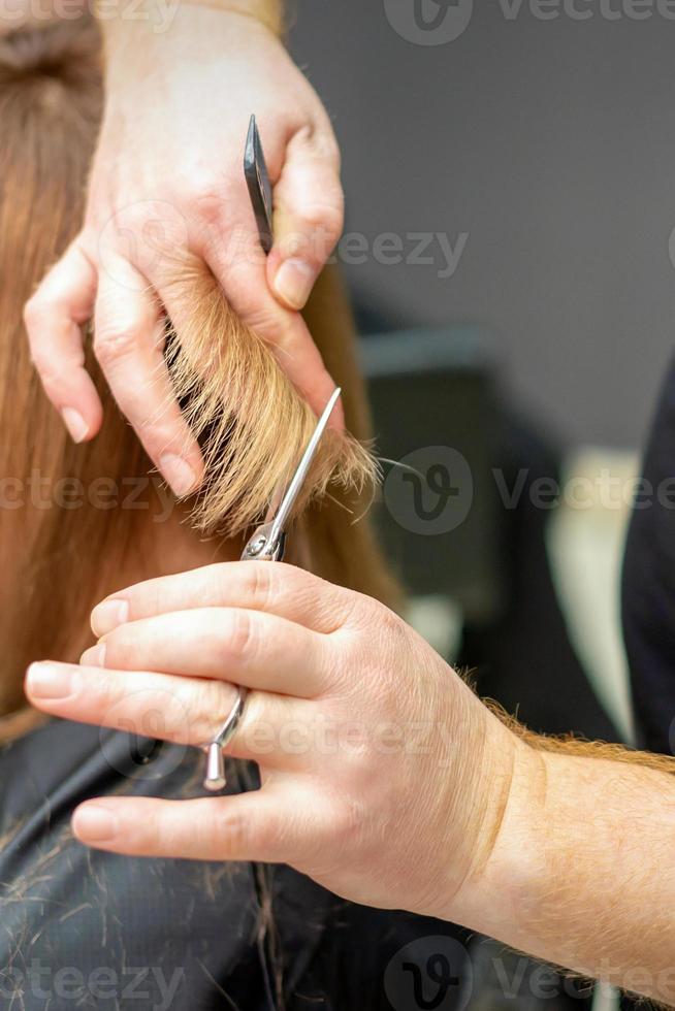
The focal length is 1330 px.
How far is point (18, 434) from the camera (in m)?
0.579
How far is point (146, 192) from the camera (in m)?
0.538
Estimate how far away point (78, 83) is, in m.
0.595
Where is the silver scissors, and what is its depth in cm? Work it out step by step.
Location: (266, 552)
Endpoints: (207, 787), (338, 388)
Size in the image = √((338 - 207)² + (787 - 388)²) = 420 px
Physical size ≈ 15.0 cm
Distance from the camera = focal length · physical size / size in the image = 1330 · 15.0 / 420 = 47.5 cm
